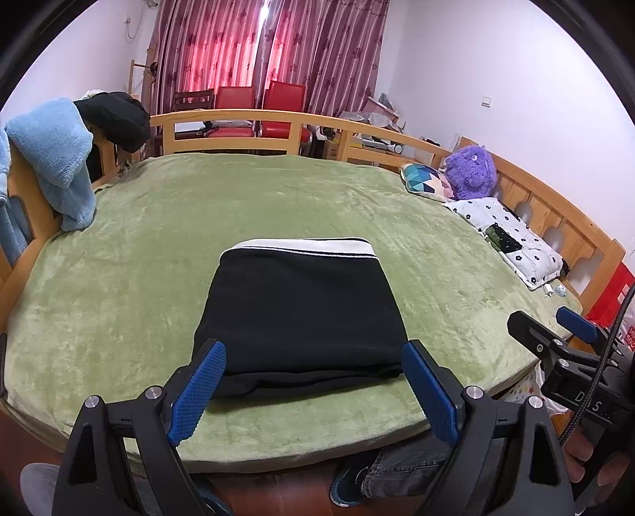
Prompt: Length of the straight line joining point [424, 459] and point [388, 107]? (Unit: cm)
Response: 258.0 centimetres

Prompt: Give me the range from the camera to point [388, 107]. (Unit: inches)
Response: 74.2 inches

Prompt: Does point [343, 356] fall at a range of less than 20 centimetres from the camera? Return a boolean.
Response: False

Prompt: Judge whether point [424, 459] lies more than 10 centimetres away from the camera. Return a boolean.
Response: True

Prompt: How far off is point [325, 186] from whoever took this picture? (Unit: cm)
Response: 93.0 centimetres

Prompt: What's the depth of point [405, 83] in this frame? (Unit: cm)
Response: 180.1 centimetres

